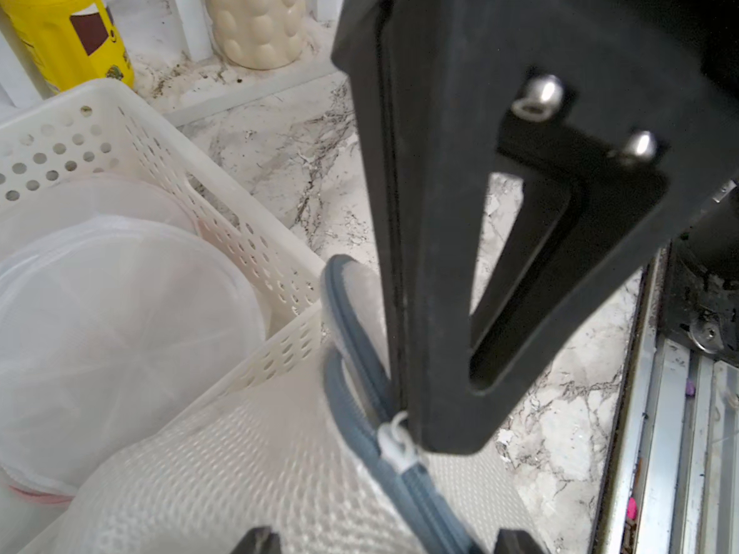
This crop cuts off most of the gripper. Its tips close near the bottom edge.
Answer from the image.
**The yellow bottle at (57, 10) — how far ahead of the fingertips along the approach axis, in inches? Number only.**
12.7

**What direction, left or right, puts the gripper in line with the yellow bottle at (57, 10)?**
left

